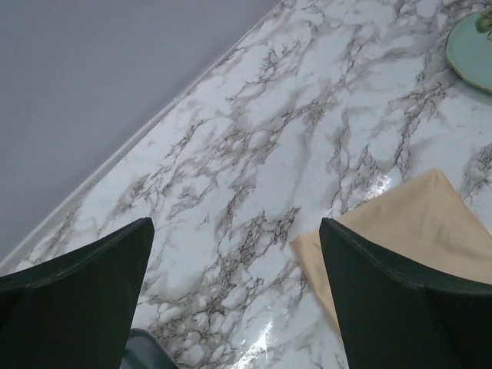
the cloth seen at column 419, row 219 left/right of gripper: right
fingertip plane to the cloth (cm): 15.8
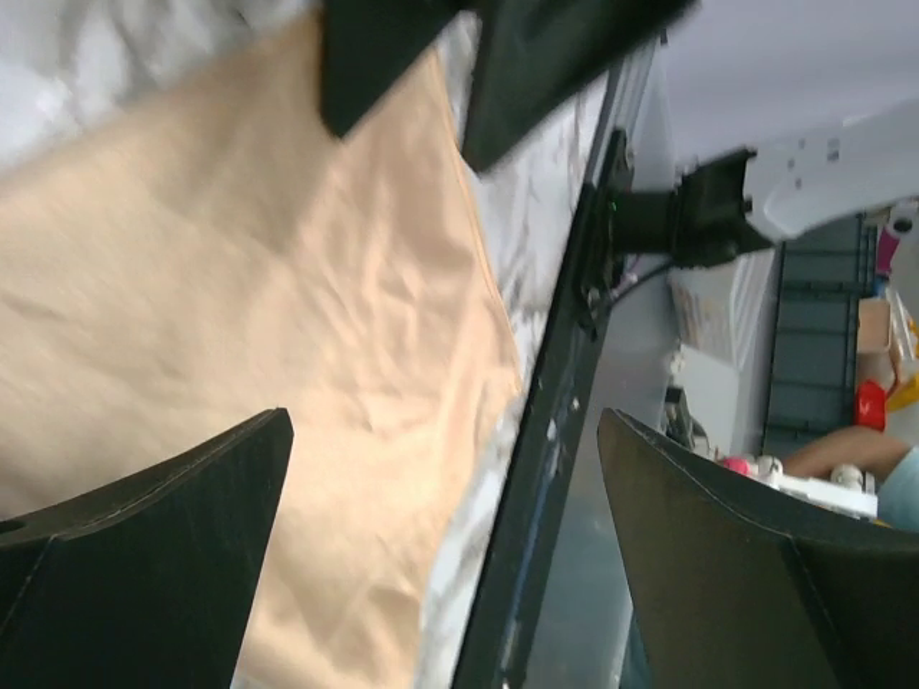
the cloth seen at column 216, row 264 left/right of gripper: left
fingertip plane to the cloth seen at column 216, row 264 (cm): 6.0
